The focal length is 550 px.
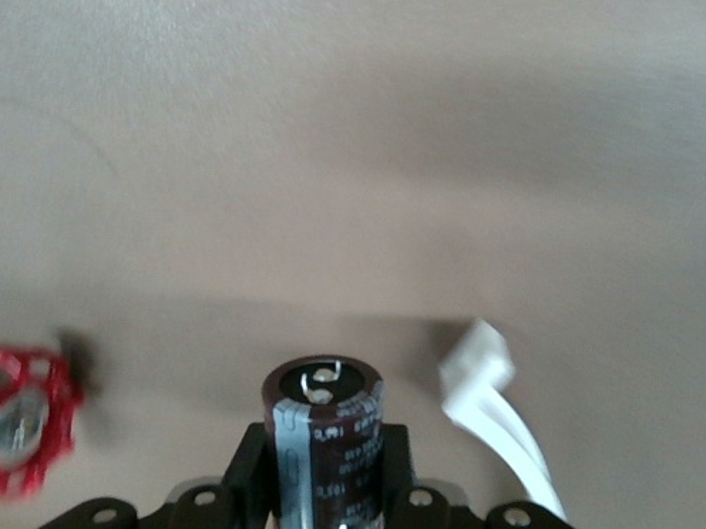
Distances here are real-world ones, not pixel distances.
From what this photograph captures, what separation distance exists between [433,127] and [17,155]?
5.28 inches

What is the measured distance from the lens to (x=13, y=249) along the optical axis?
19.0 centimetres

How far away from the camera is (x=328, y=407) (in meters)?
0.126

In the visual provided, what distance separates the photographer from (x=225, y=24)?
162 millimetres

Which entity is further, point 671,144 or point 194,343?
point 194,343

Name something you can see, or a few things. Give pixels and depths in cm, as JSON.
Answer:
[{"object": "electrolytic capacitor", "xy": [326, 467], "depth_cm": 12.7}]

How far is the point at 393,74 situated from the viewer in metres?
0.164

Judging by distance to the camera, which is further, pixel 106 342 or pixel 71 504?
pixel 71 504

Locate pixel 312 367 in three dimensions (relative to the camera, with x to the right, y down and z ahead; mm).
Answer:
(-11, 27, 146)

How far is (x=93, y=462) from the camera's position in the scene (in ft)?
0.718

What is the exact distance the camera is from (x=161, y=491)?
22.1cm

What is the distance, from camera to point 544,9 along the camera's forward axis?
0.510 feet

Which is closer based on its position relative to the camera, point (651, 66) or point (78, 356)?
point (651, 66)

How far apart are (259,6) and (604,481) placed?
0.205m

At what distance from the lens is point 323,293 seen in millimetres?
188

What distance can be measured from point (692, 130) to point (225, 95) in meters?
0.142

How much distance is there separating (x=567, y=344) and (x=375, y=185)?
0.086 meters

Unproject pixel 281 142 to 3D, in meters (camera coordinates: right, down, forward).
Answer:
(-0.022, -0.038, 0.173)
